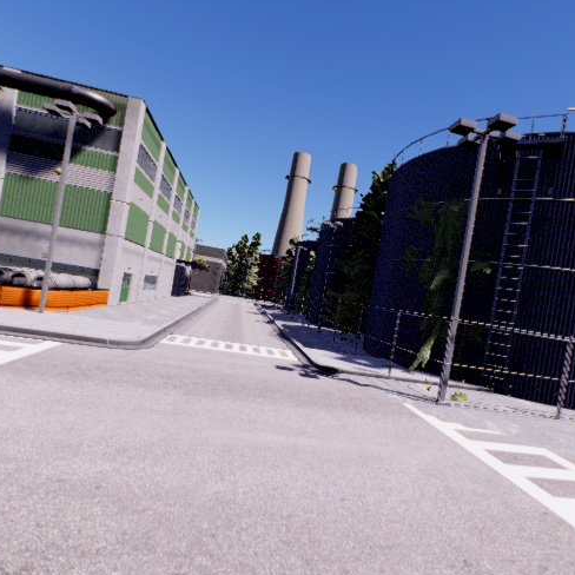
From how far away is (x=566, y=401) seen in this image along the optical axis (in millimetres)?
15870

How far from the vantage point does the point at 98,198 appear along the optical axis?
27814mm

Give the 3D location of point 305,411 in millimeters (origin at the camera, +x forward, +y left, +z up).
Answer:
(10316, -524, -3444)

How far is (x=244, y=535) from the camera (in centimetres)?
478

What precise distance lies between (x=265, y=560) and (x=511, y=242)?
17638 mm

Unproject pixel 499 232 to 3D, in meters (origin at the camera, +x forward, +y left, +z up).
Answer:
(17.65, -10.16, 2.61)

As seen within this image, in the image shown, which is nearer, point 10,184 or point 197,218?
point 10,184

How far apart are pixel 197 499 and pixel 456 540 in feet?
12.5

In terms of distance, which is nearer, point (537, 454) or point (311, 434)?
point (311, 434)

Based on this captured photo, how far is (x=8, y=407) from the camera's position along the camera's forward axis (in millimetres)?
7762

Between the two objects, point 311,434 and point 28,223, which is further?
point 28,223

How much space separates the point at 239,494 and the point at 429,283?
16.7 m

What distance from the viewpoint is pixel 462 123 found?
13.0 metres

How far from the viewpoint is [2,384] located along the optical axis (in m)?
8.98

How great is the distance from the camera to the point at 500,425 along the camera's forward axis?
11.6 metres

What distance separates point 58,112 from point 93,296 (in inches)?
427

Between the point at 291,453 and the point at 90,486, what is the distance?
141 inches

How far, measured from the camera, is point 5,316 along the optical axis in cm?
1644

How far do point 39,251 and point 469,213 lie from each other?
2767 centimetres

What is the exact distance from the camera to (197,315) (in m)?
33.2

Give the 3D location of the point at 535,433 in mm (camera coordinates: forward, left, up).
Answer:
(11267, -7732, -4539)

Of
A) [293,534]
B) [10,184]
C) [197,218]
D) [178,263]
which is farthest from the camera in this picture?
[197,218]

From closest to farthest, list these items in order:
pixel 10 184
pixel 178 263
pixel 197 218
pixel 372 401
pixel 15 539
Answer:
pixel 15 539, pixel 372 401, pixel 10 184, pixel 178 263, pixel 197 218
